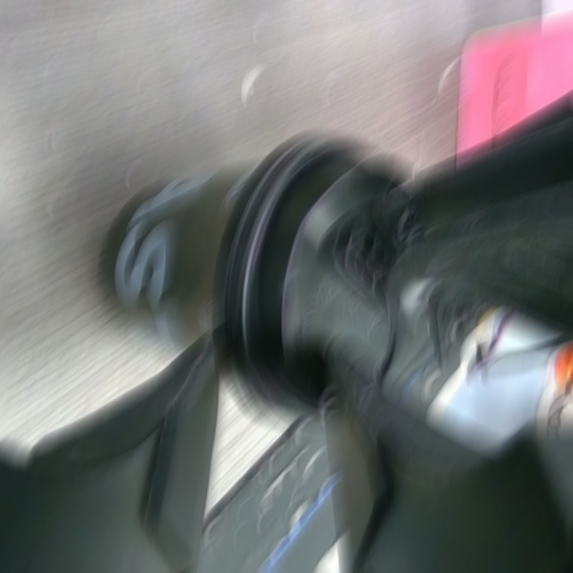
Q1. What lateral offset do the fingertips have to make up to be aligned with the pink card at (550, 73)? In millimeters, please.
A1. Compared with the fingertips, the pink card at (550, 73) sits off to the side by 212mm to the right.

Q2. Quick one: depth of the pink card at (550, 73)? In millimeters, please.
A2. The z-distance from the camera to the pink card at (550, 73) is 395mm.

